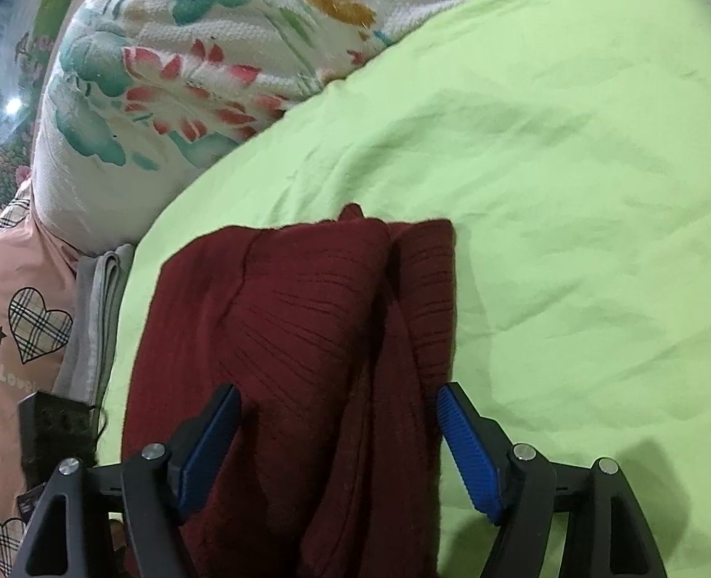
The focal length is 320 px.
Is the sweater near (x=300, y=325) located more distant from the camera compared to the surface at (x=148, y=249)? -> no
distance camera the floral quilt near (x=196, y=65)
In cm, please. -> 27.0 centimeters, roughly.
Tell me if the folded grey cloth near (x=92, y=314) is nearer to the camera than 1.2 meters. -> yes
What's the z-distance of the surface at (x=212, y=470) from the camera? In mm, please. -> I'd say 76 millimeters.
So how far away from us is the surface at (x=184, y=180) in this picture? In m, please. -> It's 0.436 meters away.
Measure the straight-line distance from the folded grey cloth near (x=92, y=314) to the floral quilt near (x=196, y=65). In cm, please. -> It's about 55.1 centimeters.
